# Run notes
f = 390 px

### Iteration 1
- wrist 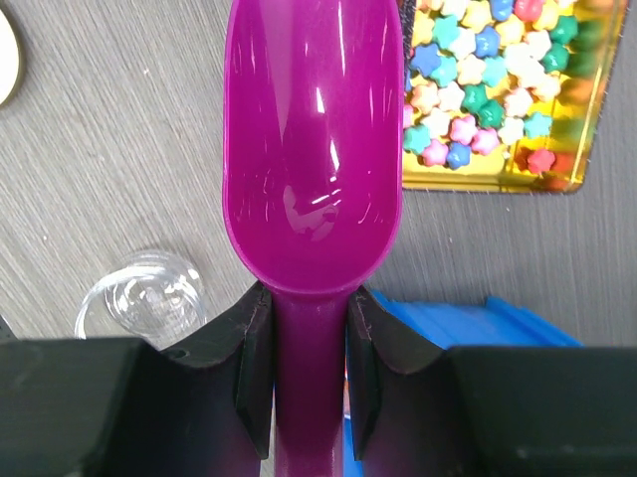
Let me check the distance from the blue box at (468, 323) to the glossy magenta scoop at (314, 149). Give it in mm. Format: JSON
{"estimate_mm": 270}
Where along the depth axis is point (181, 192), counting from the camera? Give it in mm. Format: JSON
{"estimate_mm": 299}
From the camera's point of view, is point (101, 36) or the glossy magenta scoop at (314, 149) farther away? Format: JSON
{"estimate": "point (101, 36)"}

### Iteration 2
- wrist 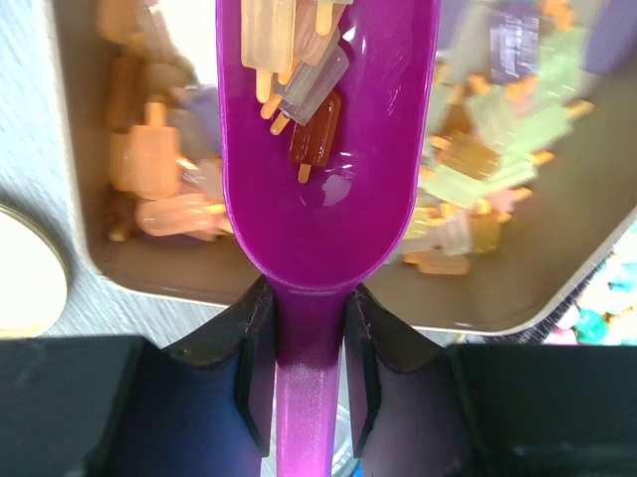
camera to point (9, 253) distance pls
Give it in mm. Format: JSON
{"estimate_mm": 191}
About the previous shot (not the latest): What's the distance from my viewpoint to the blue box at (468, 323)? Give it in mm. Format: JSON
{"estimate_mm": 340}

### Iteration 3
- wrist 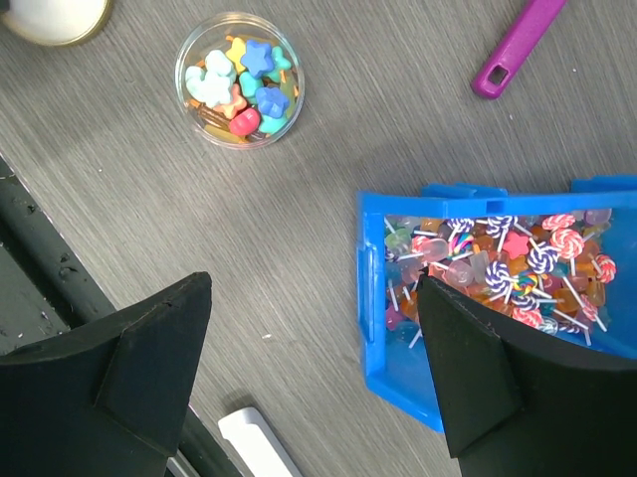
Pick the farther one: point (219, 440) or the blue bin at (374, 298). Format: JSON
{"estimate": "point (219, 440)"}
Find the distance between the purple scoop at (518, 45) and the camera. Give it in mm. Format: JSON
{"estimate_mm": 285}

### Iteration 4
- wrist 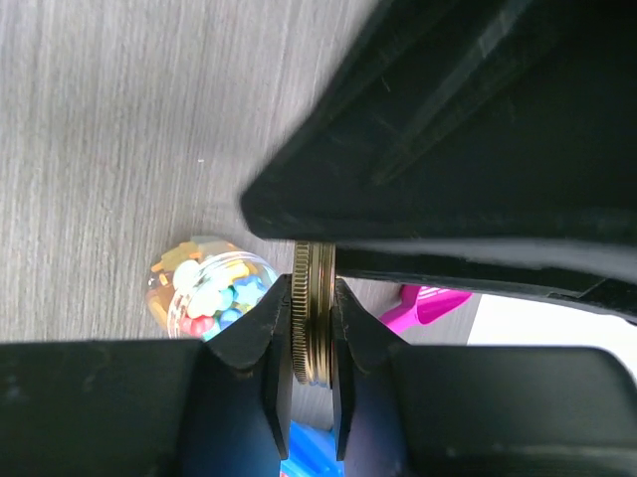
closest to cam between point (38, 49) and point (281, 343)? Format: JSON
{"estimate": "point (281, 343)"}
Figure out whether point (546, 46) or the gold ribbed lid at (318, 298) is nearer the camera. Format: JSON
{"estimate": "point (546, 46)"}
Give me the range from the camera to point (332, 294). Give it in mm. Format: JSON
{"estimate_mm": 120}
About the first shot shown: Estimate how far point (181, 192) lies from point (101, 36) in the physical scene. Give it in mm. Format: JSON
{"estimate_mm": 115}
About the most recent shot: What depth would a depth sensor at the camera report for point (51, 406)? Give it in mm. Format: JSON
{"estimate_mm": 31}
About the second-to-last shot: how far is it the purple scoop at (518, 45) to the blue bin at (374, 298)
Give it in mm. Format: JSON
{"estimate_mm": 216}
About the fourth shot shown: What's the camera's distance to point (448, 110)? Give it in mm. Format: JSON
{"estimate_mm": 64}
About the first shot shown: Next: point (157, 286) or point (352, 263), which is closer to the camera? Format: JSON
{"estimate": "point (352, 263)"}
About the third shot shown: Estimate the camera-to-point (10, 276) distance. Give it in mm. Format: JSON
{"estimate_mm": 316}
